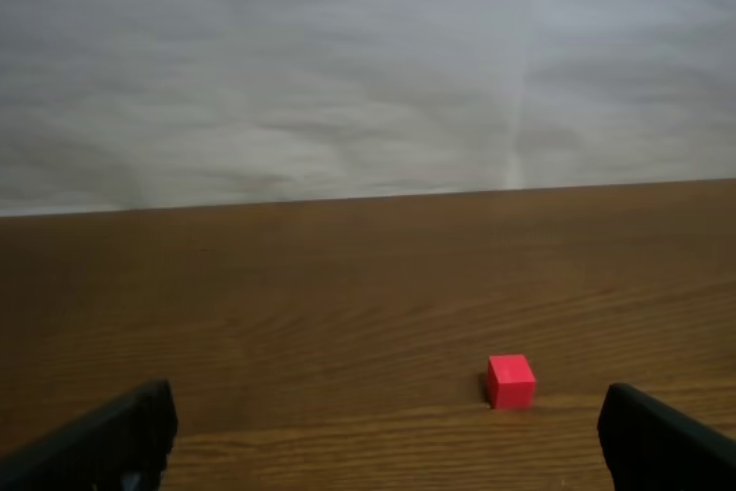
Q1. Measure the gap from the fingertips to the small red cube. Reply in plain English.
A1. Around 24 centimeters to the small red cube.

